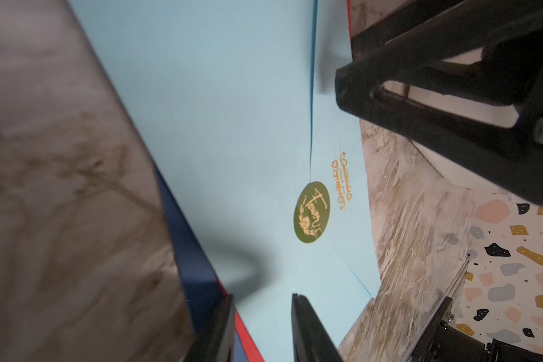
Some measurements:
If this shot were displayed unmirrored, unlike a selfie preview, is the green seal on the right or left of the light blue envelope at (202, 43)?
right
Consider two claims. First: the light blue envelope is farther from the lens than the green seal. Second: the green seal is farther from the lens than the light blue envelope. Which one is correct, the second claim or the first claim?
the second claim
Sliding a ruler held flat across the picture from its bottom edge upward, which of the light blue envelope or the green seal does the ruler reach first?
the green seal
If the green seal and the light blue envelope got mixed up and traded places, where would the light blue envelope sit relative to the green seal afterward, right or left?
right
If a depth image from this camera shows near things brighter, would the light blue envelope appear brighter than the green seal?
yes
